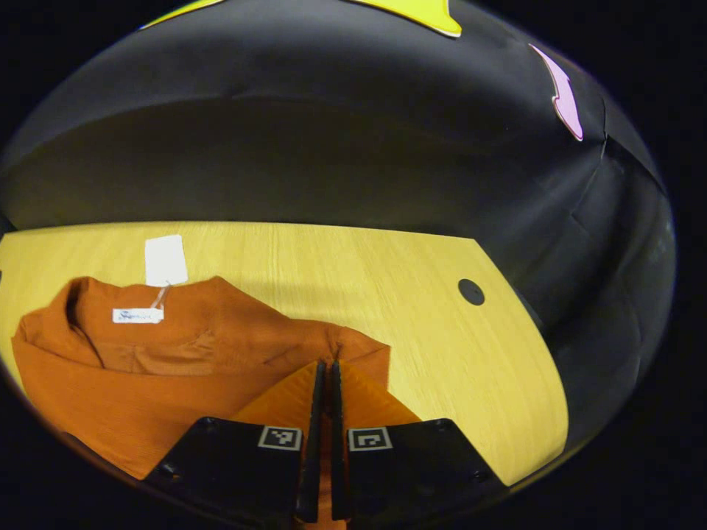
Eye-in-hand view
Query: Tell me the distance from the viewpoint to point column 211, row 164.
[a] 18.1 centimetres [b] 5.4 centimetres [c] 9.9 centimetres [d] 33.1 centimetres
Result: [a] 18.1 centimetres
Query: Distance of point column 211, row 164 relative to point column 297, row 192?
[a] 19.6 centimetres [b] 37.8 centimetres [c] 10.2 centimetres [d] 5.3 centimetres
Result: [c] 10.2 centimetres
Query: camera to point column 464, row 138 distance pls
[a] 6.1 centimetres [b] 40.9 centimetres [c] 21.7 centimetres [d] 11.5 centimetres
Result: [c] 21.7 centimetres
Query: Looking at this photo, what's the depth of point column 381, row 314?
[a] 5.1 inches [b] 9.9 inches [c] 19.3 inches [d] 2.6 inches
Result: [b] 9.9 inches
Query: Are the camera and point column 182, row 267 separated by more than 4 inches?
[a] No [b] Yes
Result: [b] Yes
